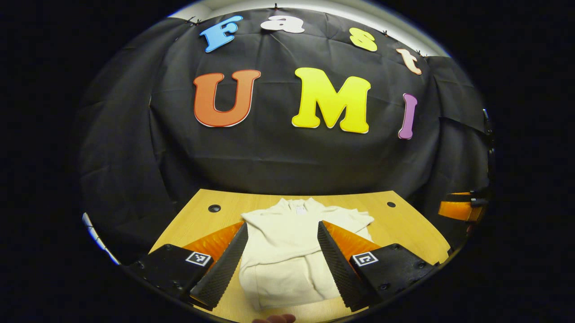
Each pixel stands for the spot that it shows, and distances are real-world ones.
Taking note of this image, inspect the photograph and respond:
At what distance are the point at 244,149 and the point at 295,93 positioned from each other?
1.083 ft

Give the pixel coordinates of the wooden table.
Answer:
(404, 226)

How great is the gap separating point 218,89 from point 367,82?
2.118ft

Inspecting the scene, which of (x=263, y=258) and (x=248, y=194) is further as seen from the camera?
(x=248, y=194)

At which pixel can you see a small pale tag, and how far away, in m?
[299,208], 0.550 m

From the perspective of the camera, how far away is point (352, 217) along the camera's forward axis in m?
0.472

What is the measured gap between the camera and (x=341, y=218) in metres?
0.475

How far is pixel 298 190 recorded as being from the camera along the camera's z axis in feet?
2.191

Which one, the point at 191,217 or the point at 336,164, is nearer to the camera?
the point at 191,217

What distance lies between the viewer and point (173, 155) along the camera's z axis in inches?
21.38

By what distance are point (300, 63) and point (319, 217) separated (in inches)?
26.98

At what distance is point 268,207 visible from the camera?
1.845 feet

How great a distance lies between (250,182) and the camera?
639 millimetres

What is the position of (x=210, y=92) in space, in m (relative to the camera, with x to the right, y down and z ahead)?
(-0.315, -0.340, 0.466)

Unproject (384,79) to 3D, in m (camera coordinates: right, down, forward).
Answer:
(0.469, -0.463, 0.447)

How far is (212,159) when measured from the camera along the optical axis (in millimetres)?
583

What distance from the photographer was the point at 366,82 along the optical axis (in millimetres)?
469

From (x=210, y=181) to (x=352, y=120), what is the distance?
718 mm

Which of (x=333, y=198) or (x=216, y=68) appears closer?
(x=216, y=68)
